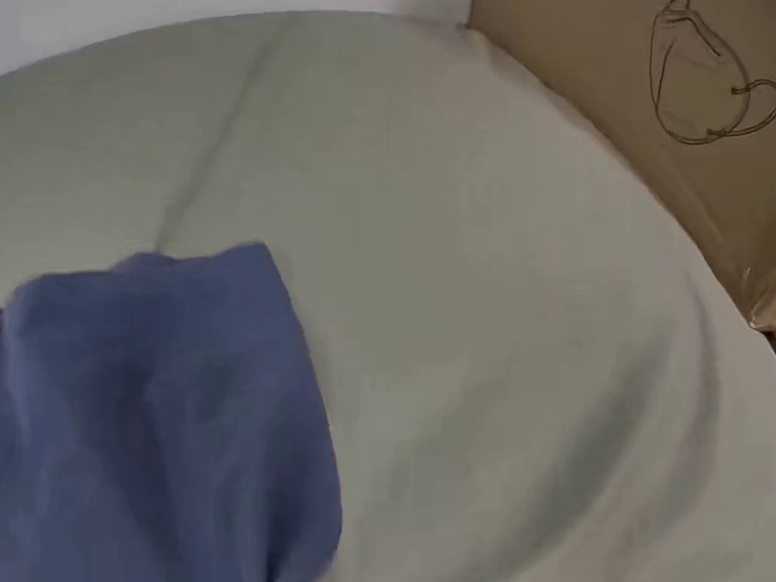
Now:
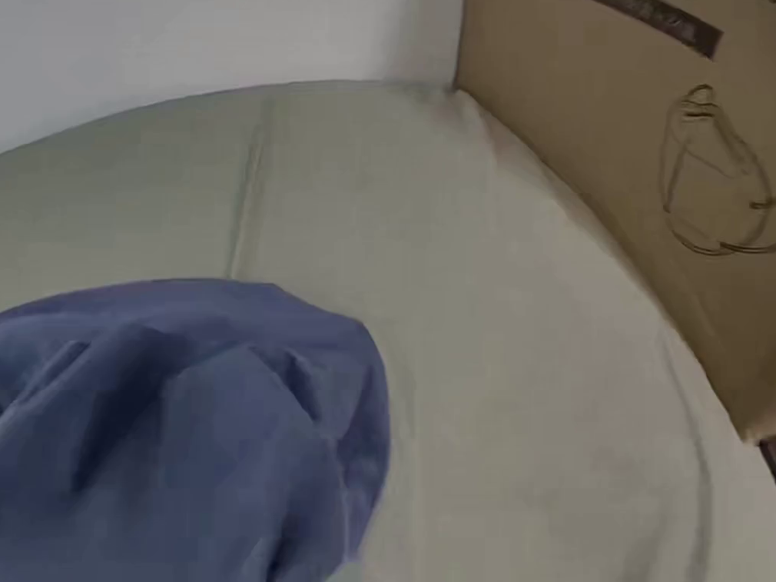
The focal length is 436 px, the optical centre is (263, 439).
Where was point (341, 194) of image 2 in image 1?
[338, 80]
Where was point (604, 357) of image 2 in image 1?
[591, 213]
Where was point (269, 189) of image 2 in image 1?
[271, 75]
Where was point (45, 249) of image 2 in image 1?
[58, 121]
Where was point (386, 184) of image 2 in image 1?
[384, 76]
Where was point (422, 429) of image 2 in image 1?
[393, 227]
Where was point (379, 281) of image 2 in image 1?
[364, 132]
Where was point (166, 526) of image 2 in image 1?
[123, 280]
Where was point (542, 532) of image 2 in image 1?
[524, 326]
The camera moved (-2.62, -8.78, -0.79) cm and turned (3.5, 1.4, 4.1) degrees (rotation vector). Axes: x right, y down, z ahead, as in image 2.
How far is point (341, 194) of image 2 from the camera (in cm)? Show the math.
In image 1: (338, 80)
Lens distortion: too large to triangulate
Estimated depth ≈ 29.5 cm
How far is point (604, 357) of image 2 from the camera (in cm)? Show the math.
In image 1: (591, 213)
Lens distortion: too large to triangulate
Estimated depth ≈ 21.3 cm
